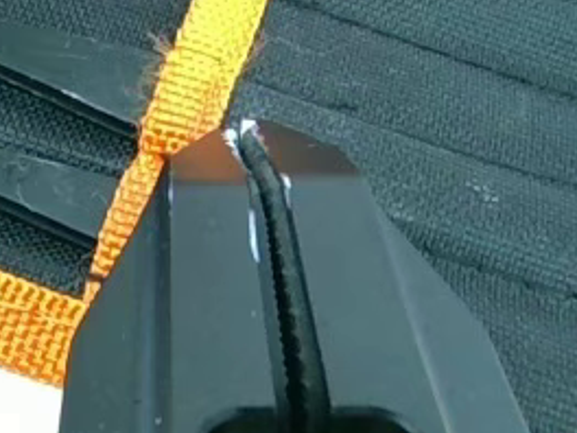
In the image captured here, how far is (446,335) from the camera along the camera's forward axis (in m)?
0.07

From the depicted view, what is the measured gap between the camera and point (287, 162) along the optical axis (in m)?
0.08

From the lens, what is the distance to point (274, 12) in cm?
11.9

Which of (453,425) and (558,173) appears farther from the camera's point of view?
(558,173)

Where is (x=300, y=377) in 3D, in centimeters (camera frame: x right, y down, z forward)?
(0.1, 1.1, 6.3)

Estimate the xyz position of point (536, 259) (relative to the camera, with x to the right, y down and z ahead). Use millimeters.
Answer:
(29, 5, 108)

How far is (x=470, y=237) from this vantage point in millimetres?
108

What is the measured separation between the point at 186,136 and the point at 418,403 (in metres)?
0.05

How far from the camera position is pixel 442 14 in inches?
4.84

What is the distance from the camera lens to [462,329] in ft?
0.23

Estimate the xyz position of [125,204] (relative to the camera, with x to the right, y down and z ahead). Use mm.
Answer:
(-19, -1, 101)

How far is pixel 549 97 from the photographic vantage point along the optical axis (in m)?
0.12

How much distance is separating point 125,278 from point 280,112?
0.156ft

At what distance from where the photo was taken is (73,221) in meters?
0.10

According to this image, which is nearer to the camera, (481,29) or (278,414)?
(278,414)

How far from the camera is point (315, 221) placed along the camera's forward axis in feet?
0.24

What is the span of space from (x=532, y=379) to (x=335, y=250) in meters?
0.04

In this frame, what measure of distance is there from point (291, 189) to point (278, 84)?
0.132 ft

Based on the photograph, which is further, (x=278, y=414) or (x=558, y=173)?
(x=558, y=173)
